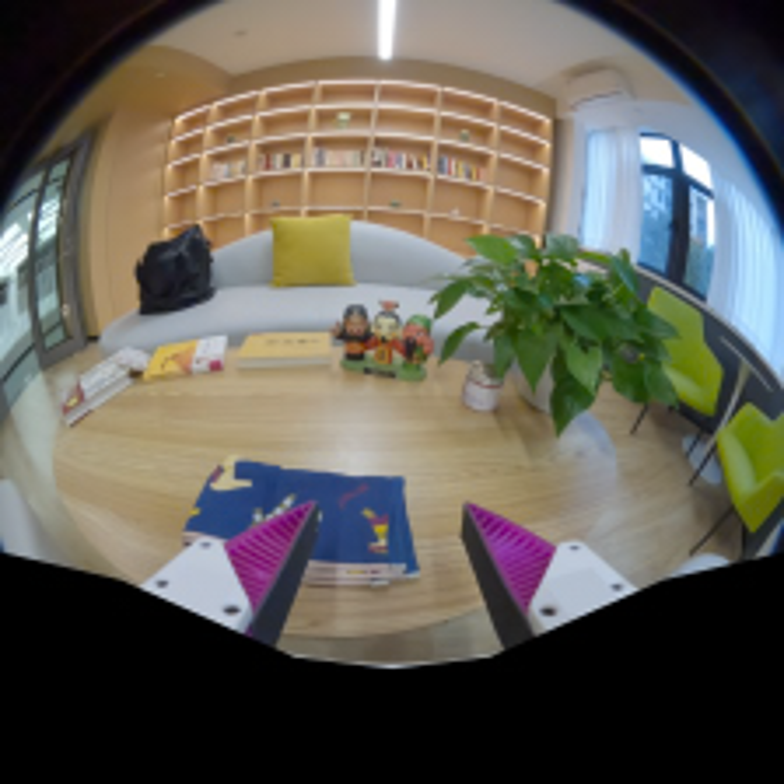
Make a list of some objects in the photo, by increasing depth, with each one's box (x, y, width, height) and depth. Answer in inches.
green potted plant: [430, 234, 249, 200], 14.7 in
small white jar: [462, 360, 42, 53], 20.7 in
colorful figurine: [399, 315, 35, 67], 23.1 in
yellow book: [144, 336, 84, 46], 23.1 in
colorful figurine: [332, 304, 39, 67], 23.5 in
colorful figurine: [364, 301, 38, 73], 24.4 in
yellow book: [238, 332, 94, 36], 24.5 in
black backpack: [136, 224, 78, 91], 36.7 in
yellow pillow: [270, 214, 84, 73], 51.8 in
light gray sofa: [102, 220, 392, 140], 58.7 in

